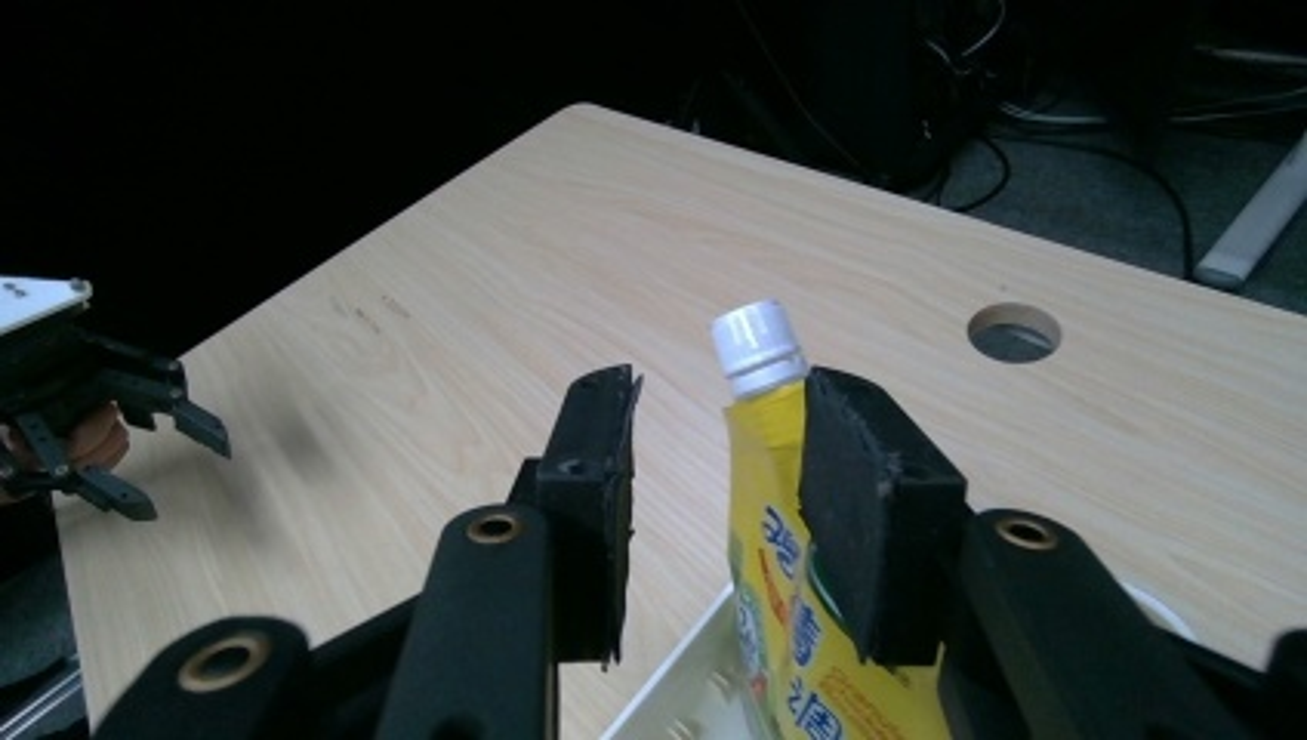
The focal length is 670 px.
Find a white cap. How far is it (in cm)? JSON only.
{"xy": [759, 353], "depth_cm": 15.8}
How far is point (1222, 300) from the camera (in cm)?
36.7
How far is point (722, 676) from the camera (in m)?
0.282
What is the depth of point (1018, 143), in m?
1.572
